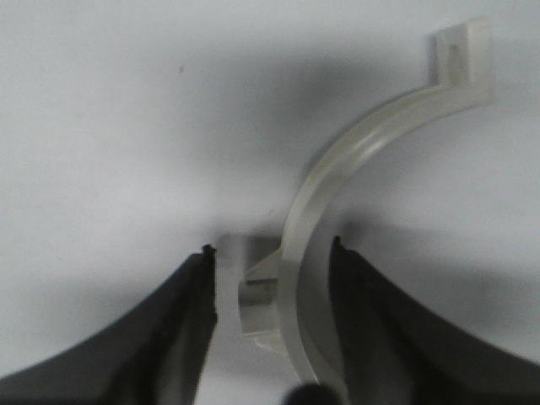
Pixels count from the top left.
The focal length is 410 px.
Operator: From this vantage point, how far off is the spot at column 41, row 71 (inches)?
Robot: 4.9
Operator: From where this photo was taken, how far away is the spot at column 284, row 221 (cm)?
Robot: 13.7
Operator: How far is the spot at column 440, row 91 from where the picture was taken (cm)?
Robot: 11.9
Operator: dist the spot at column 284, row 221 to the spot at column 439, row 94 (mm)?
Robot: 60
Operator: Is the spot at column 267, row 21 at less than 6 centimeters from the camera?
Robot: No.
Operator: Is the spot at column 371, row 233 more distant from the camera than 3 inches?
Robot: Yes.
